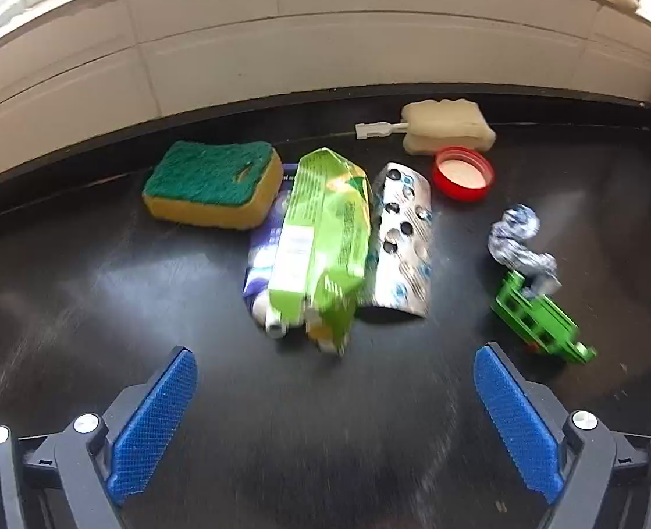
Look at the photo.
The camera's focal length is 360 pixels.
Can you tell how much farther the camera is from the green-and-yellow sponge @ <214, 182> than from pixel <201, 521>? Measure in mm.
Taking pixel <201, 521> as the reference, the green-and-yellow sponge @ <214, 182> is farther away by 85 millimeters.
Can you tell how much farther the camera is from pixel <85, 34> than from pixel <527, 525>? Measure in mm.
Taking pixel <527, 525> as the reference, pixel <85, 34> is farther away by 39 millimeters.
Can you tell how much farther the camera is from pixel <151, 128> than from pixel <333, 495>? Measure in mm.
Taking pixel <333, 495> as the reference, pixel <151, 128> is farther away by 102 millimeters.
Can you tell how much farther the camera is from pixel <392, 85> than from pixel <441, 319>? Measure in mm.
Taking pixel <441, 319> as the reference, pixel <392, 85> is farther away by 73 millimeters.
